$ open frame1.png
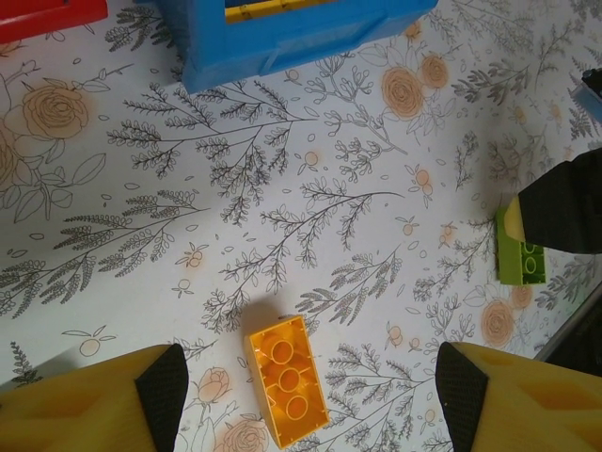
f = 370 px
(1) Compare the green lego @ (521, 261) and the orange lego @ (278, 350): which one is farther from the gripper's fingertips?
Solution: The green lego.
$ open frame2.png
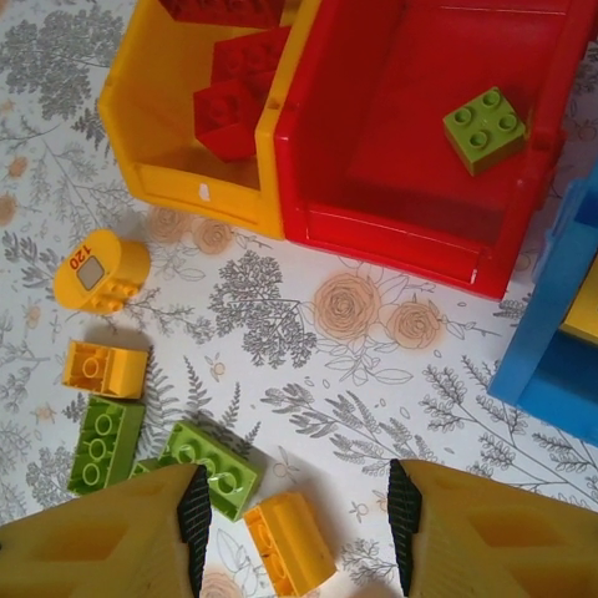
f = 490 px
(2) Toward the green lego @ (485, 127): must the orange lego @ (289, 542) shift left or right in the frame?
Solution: Right.
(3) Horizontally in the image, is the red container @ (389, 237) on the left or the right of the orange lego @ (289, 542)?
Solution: Right.
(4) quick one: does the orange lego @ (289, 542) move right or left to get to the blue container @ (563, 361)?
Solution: Right.
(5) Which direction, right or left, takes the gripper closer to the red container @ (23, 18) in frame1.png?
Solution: Left.
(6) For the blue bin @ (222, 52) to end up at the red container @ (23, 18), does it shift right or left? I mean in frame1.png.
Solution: Left.
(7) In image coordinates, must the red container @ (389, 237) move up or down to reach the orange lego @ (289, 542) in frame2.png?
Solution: Down.
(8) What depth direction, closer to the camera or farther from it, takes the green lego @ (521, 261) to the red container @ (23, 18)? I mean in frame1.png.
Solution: Closer.
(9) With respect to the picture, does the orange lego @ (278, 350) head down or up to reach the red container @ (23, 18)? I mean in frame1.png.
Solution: Up.
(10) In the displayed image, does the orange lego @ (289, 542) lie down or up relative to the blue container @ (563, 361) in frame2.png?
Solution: Down.
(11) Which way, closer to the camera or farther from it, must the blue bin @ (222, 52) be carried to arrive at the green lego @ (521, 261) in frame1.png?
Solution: Farther.
